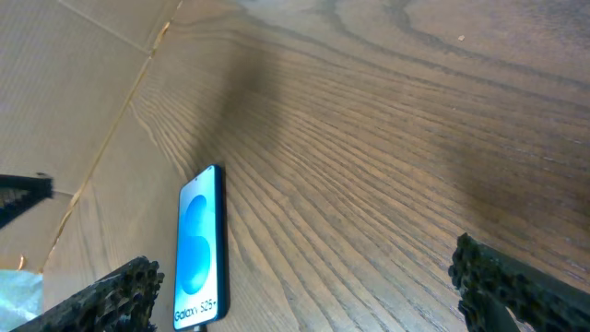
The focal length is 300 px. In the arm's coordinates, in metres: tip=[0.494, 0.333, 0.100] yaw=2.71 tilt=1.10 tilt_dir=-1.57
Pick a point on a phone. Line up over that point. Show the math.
Phone: pixel (201, 301)
Going straight down, the gripper lands at: (411, 300)
Error right in the picture ≈ -0.187 m
Error up in the picture ≈ 0.010 m
Picture right, in the arm's axes = (cos(yaw), sin(yaw)) = (cos(2.71), sin(2.71)) = (-0.908, 0.418)
Picture up, in the arm's axes = (-sin(yaw), cos(yaw)) = (-0.418, -0.908)
Move = error right × picture right + error up × picture up = -0.187 × (-0.908, 0.418) + 0.010 × (-0.418, -0.908) = (0.166, -0.087) m
Target = tip + move = (0.494, 0.333) + (0.166, -0.087) = (0.660, 0.246) m
Distance to move = √(0.166² + (-0.087)²) = 0.187 m
Lined up already (within 0.02 m)? 0.187 ≥ 0.02, so no
